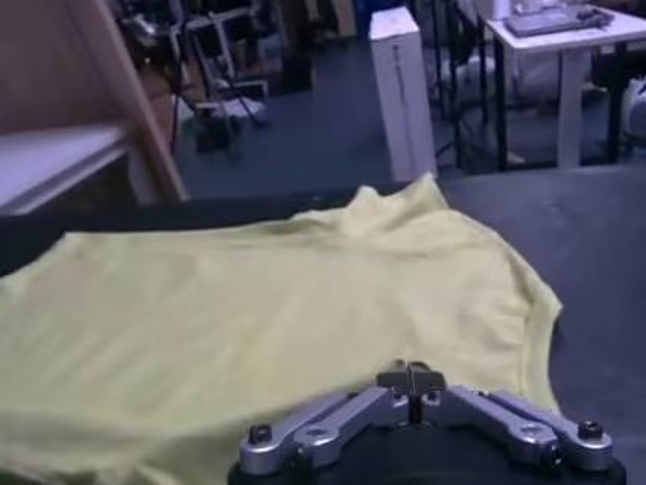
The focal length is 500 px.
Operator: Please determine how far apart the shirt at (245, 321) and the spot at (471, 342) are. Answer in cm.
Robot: The distance is about 19 centimetres.
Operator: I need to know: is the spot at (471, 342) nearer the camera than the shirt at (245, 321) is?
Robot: yes
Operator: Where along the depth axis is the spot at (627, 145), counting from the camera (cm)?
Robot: 239 centimetres or so.
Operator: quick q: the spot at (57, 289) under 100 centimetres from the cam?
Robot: yes
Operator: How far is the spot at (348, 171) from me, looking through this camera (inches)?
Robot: Close to 115 inches.
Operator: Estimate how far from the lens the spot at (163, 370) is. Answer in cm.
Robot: About 41 centimetres from the camera.
